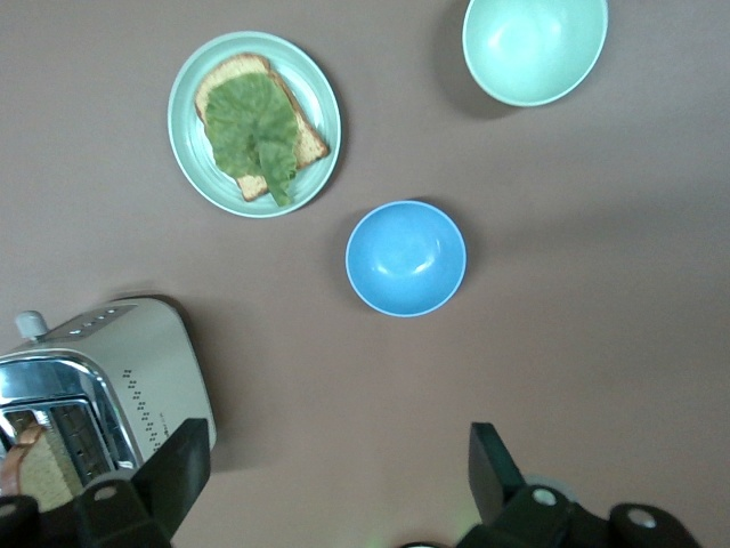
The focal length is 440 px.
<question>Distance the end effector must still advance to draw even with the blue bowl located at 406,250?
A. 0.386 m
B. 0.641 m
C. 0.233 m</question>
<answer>A. 0.386 m</answer>
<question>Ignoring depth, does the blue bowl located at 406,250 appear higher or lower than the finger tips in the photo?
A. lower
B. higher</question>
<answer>B. higher</answer>
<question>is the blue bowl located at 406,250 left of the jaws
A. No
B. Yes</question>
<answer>A. No</answer>
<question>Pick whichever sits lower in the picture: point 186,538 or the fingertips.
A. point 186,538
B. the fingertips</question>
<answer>A. point 186,538</answer>
